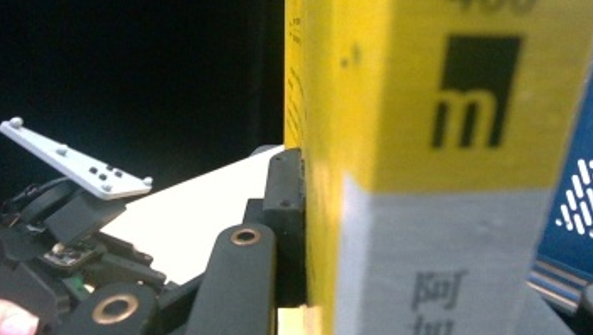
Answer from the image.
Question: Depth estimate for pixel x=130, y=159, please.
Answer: Around 1.29 m

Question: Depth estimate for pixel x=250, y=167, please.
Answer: Around 0.67 m

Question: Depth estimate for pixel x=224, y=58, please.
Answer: Around 1.45 m

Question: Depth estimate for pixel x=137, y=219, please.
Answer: Around 0.52 m

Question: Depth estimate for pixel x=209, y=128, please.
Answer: Around 1.51 m

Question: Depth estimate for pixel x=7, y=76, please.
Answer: Around 0.93 m

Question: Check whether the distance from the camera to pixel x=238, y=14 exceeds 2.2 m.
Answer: No

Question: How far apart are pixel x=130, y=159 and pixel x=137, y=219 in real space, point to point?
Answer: Around 0.85 m

